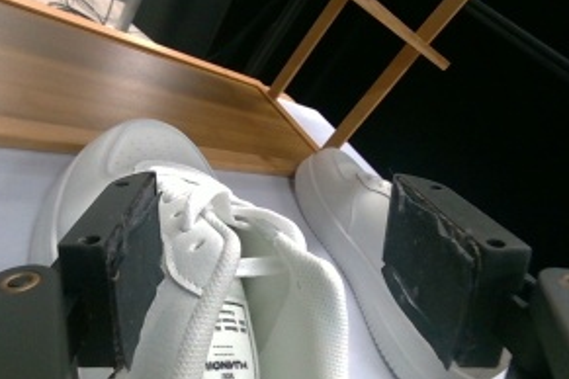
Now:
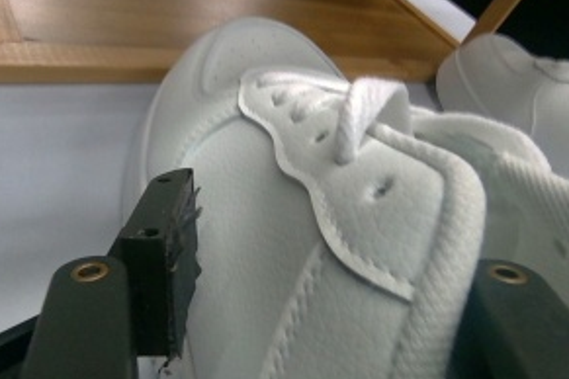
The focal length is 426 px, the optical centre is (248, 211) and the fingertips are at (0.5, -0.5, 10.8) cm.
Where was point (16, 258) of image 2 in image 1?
out of view
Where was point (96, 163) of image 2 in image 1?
[11, 213]
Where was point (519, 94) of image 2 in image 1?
[345, 196]
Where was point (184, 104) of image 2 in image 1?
[92, 179]
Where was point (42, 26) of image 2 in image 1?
out of view
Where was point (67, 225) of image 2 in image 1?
out of view
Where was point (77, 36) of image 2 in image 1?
[4, 108]
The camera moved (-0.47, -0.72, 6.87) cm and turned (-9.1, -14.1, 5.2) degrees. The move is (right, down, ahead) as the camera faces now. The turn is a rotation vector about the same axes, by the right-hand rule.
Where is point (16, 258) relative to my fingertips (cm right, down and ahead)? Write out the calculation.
Match in image 1: out of view, so can't triangulate
Depth by eye: about 14.3 cm
Right of the camera = (x - centre x) * depth / focal length = (16 - 248) * 14.3 / 426 = -7.8 cm
Down from the camera = (y - centre y) * depth / focal length = (258 - 211) * 14.3 / 426 = 1.6 cm
Offset = (right, down, depth) - fingertips = (-7.8, 1.6, 14.3) - (0.5, -0.5, 10.8) = (-8.3, 2.1, 3.5) cm
Between the fingers? no
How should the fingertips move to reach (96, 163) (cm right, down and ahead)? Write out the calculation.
Match in image 1: (11, 213)
Lens distortion: small
Without the rotation = (11, 213) rotated by (9.1, 14.1, -5.2) degrees = (131, 163)
Parallax in x = 131 - 96 = 35 px
Pixels from centre = 131 - 248 = -117 px
Depth = (focal length * move right - pixels from centre * move ahead) / parallax = (426 * (-0.47) - (-117) * 6.87) / 35 = (-200.22 - (-803.79)) / 35 = 603.57 / 35 = 17.2 cm
Right of the camera = (x - centre x) * depth / focal length = (96 - 248) * 17.2 / 426 = -6.1 cm
Down from the camera = (y - centre y) * depth / focal length = (163 - 211) * 17.2 / 426 = -1.9 cm
Offset = (right, down, depth) - fingertips = (-6.1, -1.9, 17.2) - (0.5, -0.5, 10.8) = (-6.6, -1.4, 6.4) cm
Between the fingers? no
